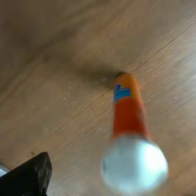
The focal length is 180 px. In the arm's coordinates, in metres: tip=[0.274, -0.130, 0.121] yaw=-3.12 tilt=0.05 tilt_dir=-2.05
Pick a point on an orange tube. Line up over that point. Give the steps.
Orange tube: pixel (128, 111)
Going straight down, the gripper lands at: (123, 162)
Offset right in the picture ~ 0.003 m
Offset up in the picture ~ 0.012 m
Picture right, in the arm's axes = (cos(yaw), sin(yaw)) = (cos(-3.12), sin(-3.12)) = (-1.000, -0.022)
Picture up, in the arm's axes = (-sin(yaw), cos(yaw)) = (0.022, -1.000)
Move = offset right * picture right + offset up * picture up = 0.003 * (-1.000, -0.022) + 0.012 * (0.022, -1.000) = (-0.003, -0.012) m
New position = tip + move = (0.274, -0.130) + (-0.003, -0.012) = (0.271, -0.142) m
Length of the move = sqrt((-0.003)**2 + (-0.012)**2) = 0.012 m
Lined up already (within 0.02 m)? 0.012 < 0.02, so yes
